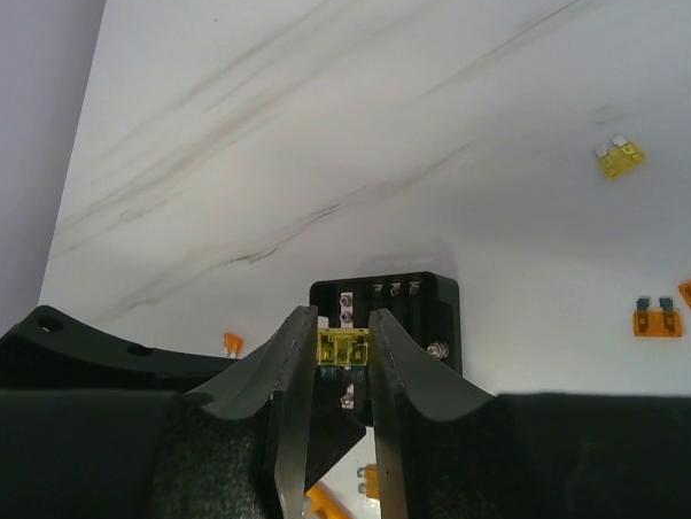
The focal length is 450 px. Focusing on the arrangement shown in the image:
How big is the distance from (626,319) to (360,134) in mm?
203

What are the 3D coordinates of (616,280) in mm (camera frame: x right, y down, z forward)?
(135, 11, 220)

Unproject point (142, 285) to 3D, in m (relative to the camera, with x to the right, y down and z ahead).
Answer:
(-0.206, 0.026, 0.459)

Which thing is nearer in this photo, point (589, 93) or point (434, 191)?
point (589, 93)

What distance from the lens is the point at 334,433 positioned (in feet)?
0.47

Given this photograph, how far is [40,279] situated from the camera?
62.9cm

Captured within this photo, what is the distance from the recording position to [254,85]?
39.9 centimetres

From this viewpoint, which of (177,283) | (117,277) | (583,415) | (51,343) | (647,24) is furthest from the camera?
(117,277)

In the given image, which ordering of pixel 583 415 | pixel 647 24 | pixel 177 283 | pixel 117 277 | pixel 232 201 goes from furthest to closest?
pixel 117 277 → pixel 177 283 → pixel 232 201 → pixel 647 24 → pixel 583 415

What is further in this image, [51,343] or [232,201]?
[232,201]

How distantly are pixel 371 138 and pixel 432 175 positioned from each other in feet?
0.19

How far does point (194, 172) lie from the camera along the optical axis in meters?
0.43

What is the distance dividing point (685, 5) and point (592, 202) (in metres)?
0.10

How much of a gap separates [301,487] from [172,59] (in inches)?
19.79

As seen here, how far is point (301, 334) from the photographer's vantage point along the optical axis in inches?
4.44

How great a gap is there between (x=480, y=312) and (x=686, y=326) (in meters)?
0.10

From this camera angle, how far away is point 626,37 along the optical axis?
0.23m

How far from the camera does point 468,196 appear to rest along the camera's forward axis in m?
0.27

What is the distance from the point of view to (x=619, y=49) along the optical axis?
23.3cm

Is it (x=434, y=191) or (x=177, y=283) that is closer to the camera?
(x=434, y=191)

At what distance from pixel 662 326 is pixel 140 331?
43.2 centimetres

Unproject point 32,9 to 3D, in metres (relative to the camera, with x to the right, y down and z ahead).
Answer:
(-0.395, -0.315, 0.572)

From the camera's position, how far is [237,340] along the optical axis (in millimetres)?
367
